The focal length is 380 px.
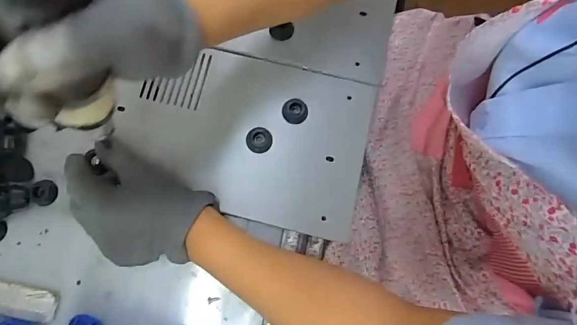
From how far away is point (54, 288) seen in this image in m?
0.34

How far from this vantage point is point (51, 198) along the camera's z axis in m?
0.35

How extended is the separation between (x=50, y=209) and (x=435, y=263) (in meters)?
0.41

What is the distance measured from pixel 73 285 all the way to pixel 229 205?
0.16 meters

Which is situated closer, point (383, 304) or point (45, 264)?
point (383, 304)

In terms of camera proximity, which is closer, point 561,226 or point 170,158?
point 561,226

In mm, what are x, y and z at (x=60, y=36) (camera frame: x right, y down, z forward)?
(-86, -48, 136)

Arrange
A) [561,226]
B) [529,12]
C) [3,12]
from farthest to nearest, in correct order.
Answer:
[529,12]
[561,226]
[3,12]

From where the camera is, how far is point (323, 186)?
0.36 metres

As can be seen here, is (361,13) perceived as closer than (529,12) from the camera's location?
No

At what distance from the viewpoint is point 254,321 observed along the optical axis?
0.35 meters

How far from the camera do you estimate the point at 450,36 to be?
0.53 m

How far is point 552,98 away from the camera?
0.22 metres

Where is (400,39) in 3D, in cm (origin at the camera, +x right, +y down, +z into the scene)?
(15.8, -17.5, 54.1)

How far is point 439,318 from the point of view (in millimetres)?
300

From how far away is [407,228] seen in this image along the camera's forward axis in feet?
1.50

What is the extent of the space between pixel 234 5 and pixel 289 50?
137mm

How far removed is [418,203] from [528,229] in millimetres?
218

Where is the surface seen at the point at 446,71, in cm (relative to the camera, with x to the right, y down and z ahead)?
(20.8, -12.1, 51.3)

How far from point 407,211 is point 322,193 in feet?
0.48

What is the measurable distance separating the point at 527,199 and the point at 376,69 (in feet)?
0.64

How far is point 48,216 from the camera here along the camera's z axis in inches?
14.08

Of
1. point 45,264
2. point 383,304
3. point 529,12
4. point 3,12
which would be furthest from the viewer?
point 45,264
